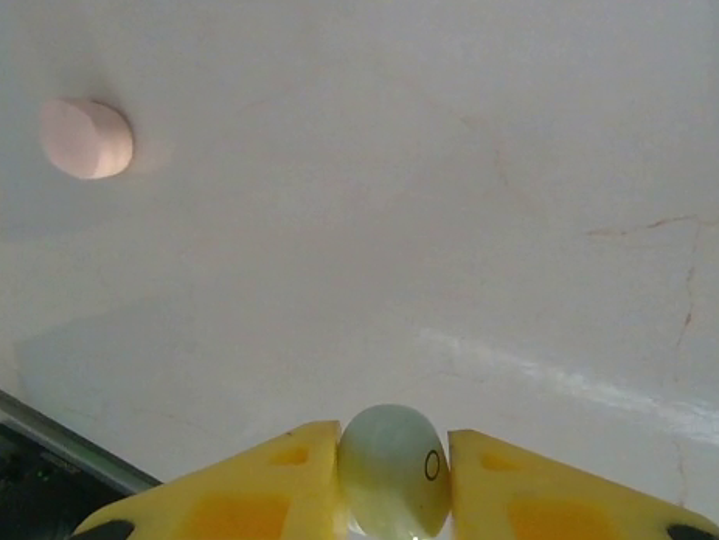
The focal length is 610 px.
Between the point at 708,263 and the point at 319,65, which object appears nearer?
the point at 708,263

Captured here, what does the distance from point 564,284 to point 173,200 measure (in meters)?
0.217

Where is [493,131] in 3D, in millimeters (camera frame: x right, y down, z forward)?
(51, -53, 226)

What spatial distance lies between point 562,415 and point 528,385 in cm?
1.7

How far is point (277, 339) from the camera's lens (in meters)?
0.320

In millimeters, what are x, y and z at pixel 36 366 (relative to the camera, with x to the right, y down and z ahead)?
(-245, 73, 477)

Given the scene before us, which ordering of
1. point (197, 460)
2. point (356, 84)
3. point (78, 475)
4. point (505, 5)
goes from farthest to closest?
point (78, 475), point (197, 460), point (356, 84), point (505, 5)

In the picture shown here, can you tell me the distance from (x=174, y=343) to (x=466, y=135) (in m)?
0.226

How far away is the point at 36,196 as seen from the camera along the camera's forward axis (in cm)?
42.0

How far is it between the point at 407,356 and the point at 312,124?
0.112 metres

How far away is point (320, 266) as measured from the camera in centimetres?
29.1

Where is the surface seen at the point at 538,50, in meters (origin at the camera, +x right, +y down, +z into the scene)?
(0.063, -0.078, 0.209)

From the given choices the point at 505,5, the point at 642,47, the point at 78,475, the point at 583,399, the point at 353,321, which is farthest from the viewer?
the point at 78,475

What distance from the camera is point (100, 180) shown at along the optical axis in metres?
0.374

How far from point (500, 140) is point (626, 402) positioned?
10.8 cm

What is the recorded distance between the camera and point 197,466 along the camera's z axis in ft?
1.279

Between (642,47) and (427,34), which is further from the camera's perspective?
(427,34)

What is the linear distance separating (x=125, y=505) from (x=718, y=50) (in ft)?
0.650

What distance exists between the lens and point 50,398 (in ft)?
1.561

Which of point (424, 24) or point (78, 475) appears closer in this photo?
point (424, 24)

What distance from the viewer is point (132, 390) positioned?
16.14 inches

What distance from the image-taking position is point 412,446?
0.082 meters

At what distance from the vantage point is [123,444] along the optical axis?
43.2cm
